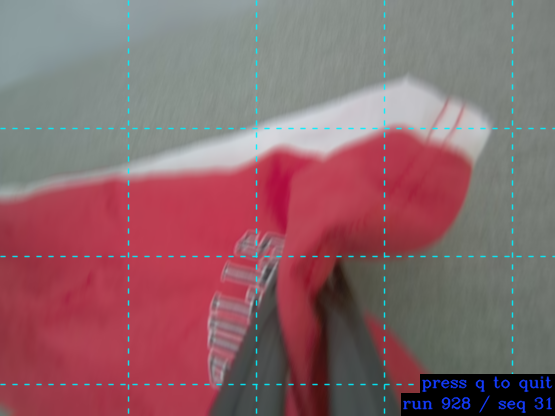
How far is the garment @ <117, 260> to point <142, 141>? The garment @ <117, 260> and point <142, 141> sit about 10.4 cm from each other.
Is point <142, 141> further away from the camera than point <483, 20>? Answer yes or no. yes
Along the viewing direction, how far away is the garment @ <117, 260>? The garment @ <117, 260> sits 18.7 cm from the camera.
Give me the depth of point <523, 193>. The distance from the camera to point <523, 193> is 12.1 cm.
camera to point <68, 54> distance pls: Judging by eye, point <68, 54> is 58.5 cm from the camera.
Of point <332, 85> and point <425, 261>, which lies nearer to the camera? Looking at point <332, 85> and point <425, 261>, what sits nearer the lens is point <425, 261>.
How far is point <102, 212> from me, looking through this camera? Relative to the camera, point <102, 212> sits at a depth of 19.6 cm.
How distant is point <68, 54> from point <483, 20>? A string stretched from point <483, 20> to point <68, 54> would measure 68.7 cm.
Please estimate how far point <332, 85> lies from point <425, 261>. In the real scene, point <332, 85> and point <425, 261> are separated by 12.5 cm, point to point.
